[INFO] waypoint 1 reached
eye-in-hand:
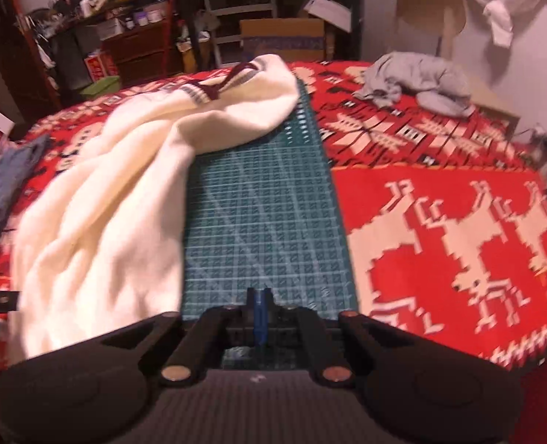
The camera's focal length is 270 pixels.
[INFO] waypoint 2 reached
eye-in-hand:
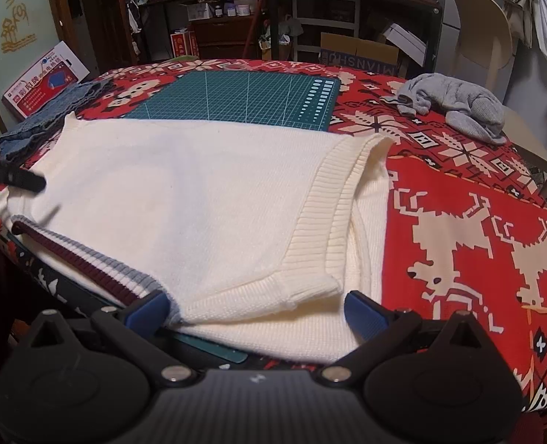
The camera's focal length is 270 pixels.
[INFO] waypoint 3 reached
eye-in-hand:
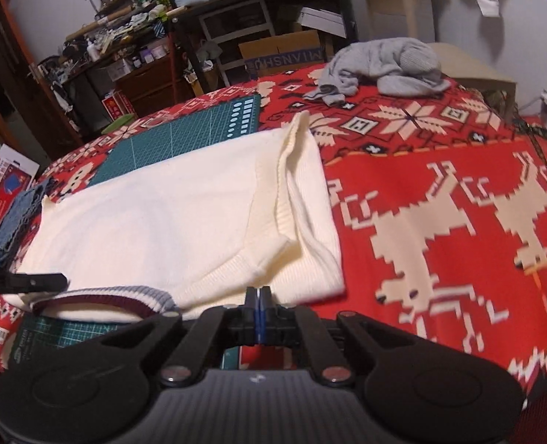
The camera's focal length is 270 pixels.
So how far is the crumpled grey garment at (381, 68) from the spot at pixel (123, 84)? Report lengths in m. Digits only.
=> 1.877
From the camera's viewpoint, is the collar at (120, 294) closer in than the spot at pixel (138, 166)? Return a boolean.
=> True
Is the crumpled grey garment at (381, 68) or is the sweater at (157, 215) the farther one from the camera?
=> crumpled grey garment
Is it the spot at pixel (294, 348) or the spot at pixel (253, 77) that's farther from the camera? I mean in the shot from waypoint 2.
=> spot at pixel (253, 77)
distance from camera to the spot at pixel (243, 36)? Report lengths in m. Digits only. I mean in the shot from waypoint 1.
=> 1.332
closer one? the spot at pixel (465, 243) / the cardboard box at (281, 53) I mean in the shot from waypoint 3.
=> spot at pixel (465, 243)
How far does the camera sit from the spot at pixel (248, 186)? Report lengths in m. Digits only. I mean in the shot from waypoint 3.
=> 0.228
